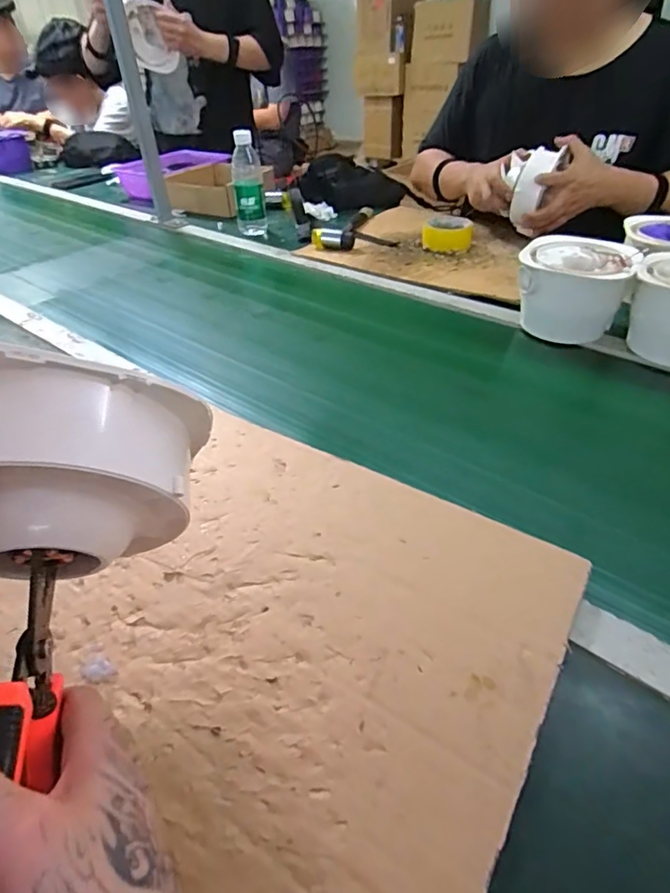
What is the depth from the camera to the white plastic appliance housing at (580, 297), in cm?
68.2
